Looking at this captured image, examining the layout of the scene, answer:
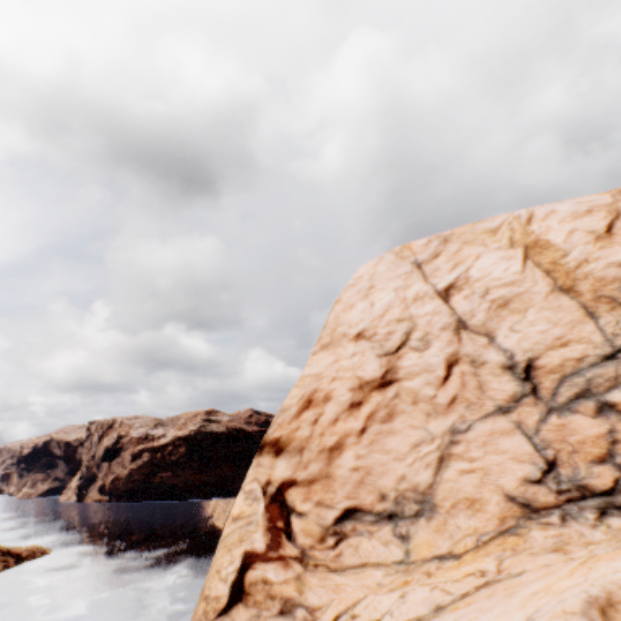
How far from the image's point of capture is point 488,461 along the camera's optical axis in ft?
108

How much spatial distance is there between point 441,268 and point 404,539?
866 inches

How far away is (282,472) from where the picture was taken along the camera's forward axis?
3882cm

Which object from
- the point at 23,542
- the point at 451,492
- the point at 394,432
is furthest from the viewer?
the point at 23,542

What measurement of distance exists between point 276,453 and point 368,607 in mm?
16296

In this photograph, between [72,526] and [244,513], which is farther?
[72,526]

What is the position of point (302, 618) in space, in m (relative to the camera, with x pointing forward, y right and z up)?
(27.12, -0.47, -17.26)

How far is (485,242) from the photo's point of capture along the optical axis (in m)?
44.2

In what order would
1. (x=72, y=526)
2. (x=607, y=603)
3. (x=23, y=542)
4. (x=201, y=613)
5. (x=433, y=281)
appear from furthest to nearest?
(x=72, y=526) → (x=23, y=542) → (x=433, y=281) → (x=201, y=613) → (x=607, y=603)

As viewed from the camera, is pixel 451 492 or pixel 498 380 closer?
pixel 451 492

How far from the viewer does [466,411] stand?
36.4 meters

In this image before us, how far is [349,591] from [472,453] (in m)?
11.6

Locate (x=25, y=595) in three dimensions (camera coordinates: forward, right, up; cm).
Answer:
(3511, -2213, -2224)

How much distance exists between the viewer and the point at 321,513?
120 feet

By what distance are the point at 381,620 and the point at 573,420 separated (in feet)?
55.1

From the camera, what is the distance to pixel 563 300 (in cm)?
3595

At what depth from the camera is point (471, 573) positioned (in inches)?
1019

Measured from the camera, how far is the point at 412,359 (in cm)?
4095

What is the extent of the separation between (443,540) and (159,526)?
4313 centimetres

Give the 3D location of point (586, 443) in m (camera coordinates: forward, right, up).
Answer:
(31.28, 15.37, -7.87)

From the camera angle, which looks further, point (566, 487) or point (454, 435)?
point (454, 435)

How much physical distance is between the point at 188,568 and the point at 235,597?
16145 millimetres

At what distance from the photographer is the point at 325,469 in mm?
38035
